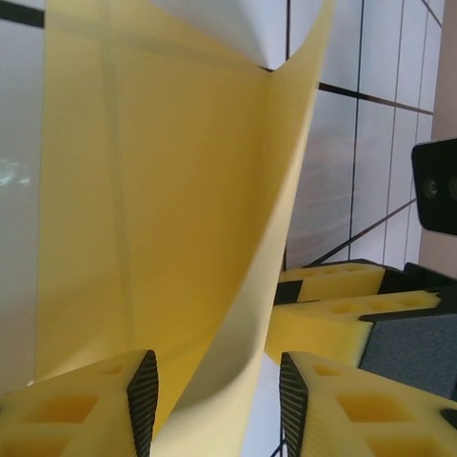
How distant is the curled sheet seen at (x=158, y=190) from the gripper fingertips? Give it in centimeters.
Answer: approximately 5.5 cm
